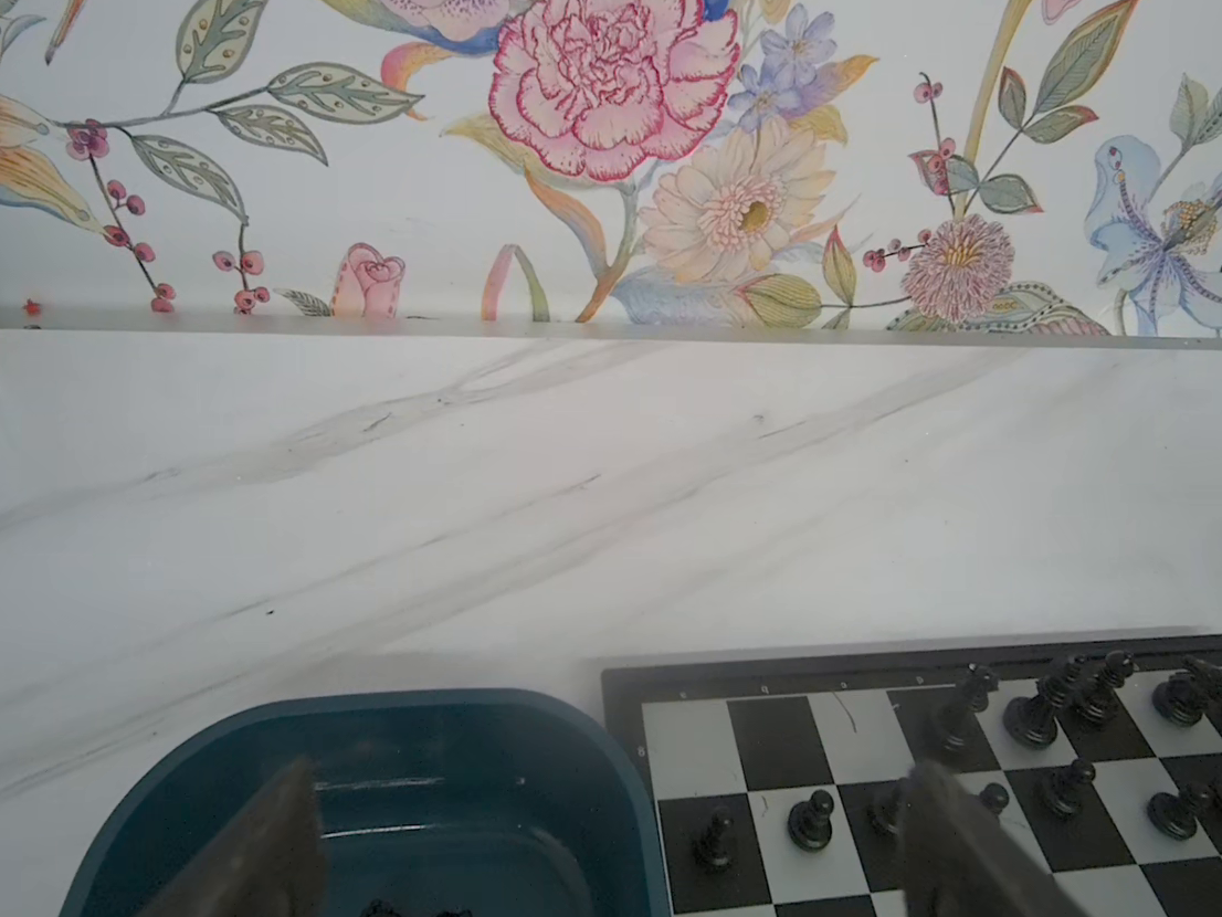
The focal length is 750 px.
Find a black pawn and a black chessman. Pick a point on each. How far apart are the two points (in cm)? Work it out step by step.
Black pawn: pixel (811, 826), depth ~ 26.8 cm
Black chessman: pixel (1098, 706), depth ~ 31.7 cm
Gap in the image plane ~ 13.7 cm
Depth gap = 31.7 - 26.8 = 4.9 cm
Total distance = sqrt(gap in the image plane**2 + depth gap**2) = sqrt(13.7**2 + 4.9**2) = 14.5 cm
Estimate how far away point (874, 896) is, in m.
0.262
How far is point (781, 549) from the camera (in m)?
0.402
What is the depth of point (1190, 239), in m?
0.601
